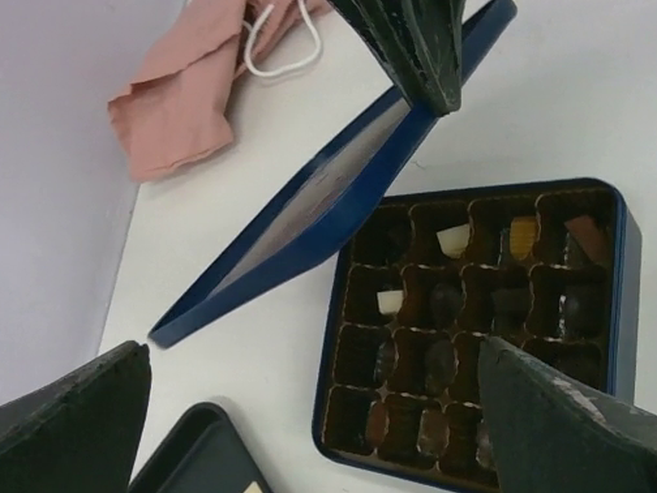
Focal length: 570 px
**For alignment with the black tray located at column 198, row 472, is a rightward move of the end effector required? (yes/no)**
no

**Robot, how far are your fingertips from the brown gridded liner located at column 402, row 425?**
I'd put it at 23.8 centimeters.

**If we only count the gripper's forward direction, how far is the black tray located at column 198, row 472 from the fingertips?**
I'd say 10.9 centimeters.

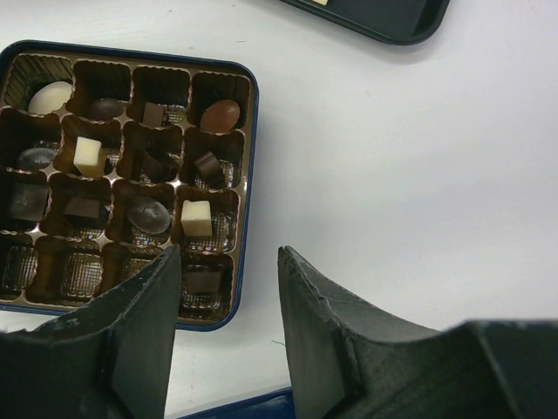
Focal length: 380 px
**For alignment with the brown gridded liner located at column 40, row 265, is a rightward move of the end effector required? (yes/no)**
no

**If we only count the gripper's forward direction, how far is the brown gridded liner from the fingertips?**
I'd say 4.8 centimeters.

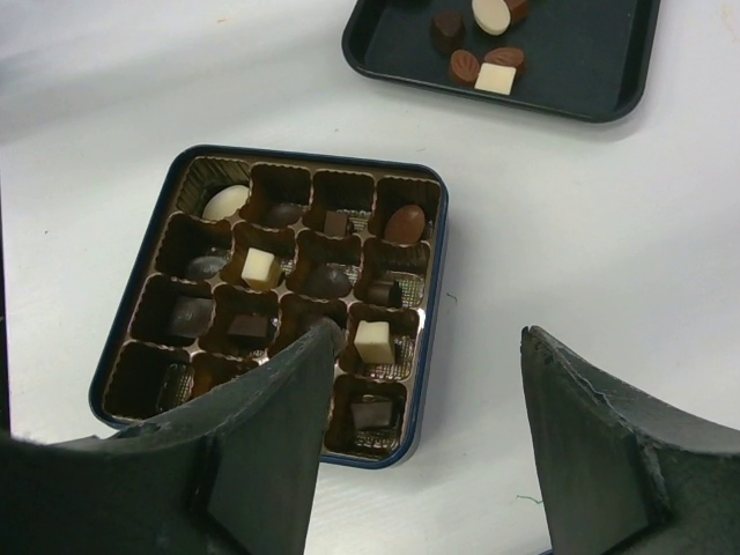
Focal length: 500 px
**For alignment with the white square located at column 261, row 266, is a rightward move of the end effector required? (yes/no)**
no

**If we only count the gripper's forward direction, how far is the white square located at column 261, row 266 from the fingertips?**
I'd say 12.6 centimeters.

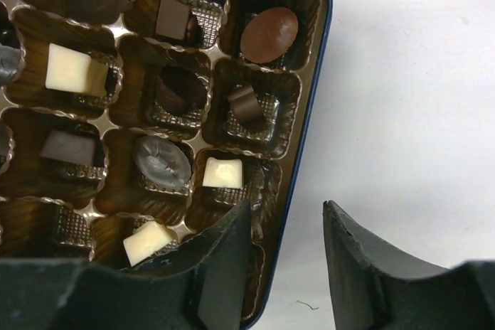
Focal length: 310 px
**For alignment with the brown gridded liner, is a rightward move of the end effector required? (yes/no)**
no

